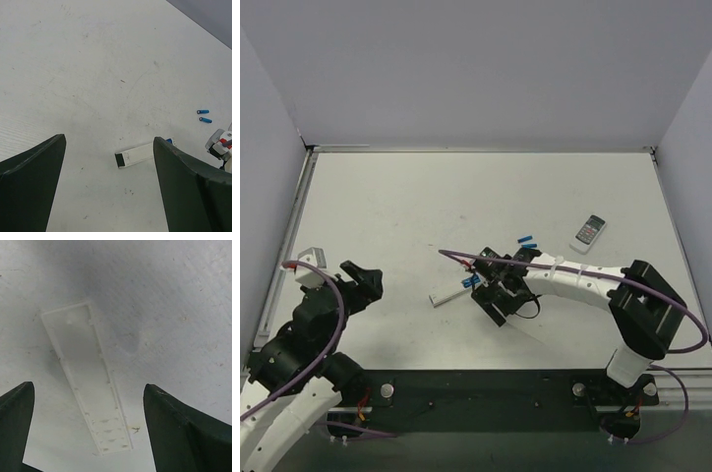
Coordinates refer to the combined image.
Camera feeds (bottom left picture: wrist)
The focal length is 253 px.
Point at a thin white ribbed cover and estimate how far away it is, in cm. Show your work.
Pixel: (84, 358)
Edge pixels: (70, 386), (109, 373)
Size in the image = √((109 − 70)² + (386 − 373)²) = 41 px
Actual size ≈ 2.9 cm
Depth = focal length × actual size / size in the image = 253 × 2.9 / 41 = 17.9 cm
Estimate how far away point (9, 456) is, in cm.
10.6
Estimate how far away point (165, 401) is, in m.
0.11
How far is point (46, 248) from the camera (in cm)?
12.2
